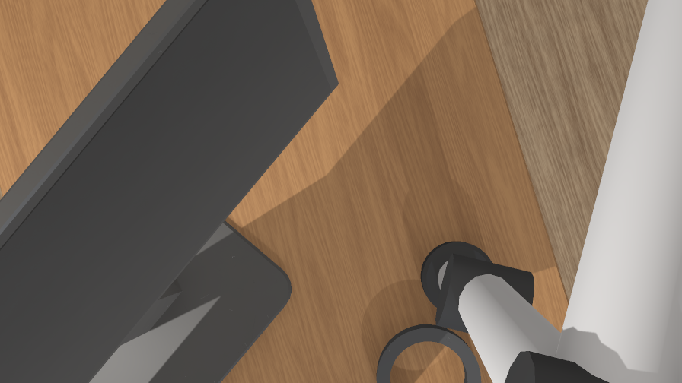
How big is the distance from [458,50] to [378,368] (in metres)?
0.33

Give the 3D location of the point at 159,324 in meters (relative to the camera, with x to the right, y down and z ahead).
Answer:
(-0.186, 0.137, 0.729)

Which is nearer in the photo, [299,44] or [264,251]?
[299,44]

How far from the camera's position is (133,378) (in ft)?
2.39

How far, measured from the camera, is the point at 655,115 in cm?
26.8

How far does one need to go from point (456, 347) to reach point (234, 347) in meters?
0.22

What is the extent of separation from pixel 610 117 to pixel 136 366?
125.2cm

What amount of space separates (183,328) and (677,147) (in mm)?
570

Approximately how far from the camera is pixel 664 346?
0.749ft

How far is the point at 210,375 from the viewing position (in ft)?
2.38

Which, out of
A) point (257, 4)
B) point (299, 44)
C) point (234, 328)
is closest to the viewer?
point (257, 4)

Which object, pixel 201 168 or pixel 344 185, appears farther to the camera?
pixel 344 185

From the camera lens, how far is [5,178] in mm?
754

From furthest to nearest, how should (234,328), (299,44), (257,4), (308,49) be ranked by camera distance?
(234,328), (308,49), (299,44), (257,4)

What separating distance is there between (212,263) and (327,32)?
0.27 meters

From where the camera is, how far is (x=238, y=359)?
2.377ft

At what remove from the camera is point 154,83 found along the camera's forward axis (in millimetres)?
267

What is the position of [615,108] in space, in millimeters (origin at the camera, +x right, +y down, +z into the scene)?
(621, -189, 1608)

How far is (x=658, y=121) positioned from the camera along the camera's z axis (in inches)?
10.50

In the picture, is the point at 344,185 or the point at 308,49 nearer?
the point at 308,49

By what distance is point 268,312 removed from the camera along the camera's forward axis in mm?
723

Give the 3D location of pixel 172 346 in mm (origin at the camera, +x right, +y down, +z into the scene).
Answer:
(-173, 160, 728)

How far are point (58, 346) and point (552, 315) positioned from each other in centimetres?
48.3
